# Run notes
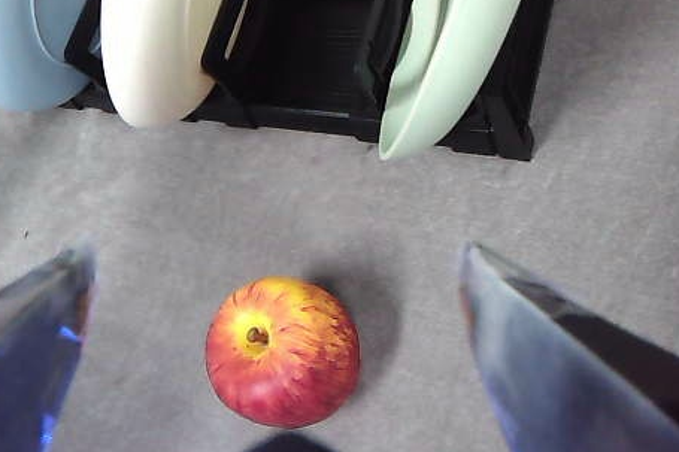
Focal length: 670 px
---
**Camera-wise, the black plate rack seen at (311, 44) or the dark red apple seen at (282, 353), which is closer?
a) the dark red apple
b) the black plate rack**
a

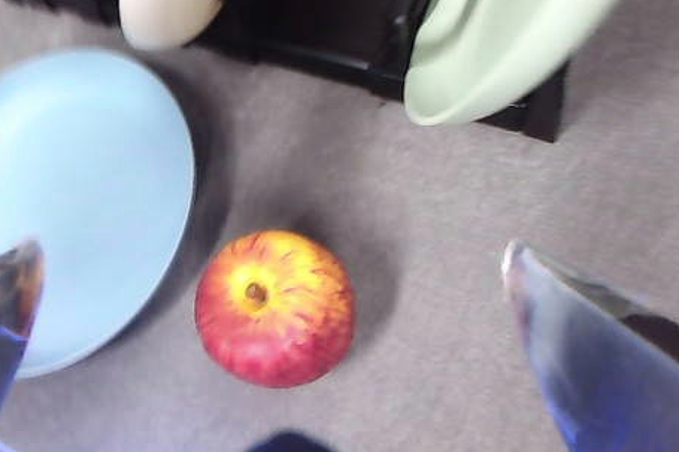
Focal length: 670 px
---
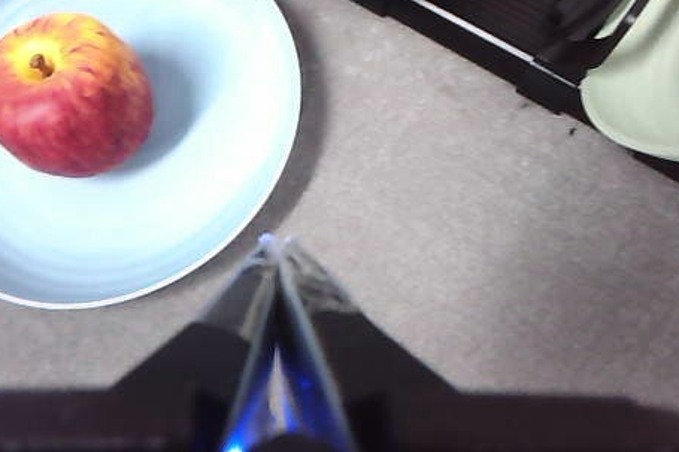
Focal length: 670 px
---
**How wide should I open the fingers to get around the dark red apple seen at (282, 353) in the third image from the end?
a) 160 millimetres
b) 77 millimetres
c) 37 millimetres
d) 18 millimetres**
b

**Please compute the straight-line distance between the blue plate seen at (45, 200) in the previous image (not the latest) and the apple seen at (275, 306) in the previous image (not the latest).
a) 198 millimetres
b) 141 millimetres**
a

